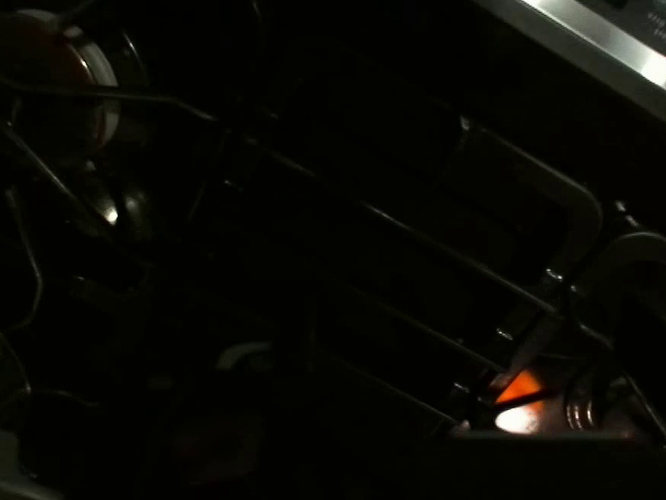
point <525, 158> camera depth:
0.306 m
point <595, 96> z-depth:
0.307 m
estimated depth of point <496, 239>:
0.346 m
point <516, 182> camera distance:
0.317 m
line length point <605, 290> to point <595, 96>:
0.116 m
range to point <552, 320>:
0.341 m
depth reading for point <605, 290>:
0.338 m
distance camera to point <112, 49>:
0.317 m
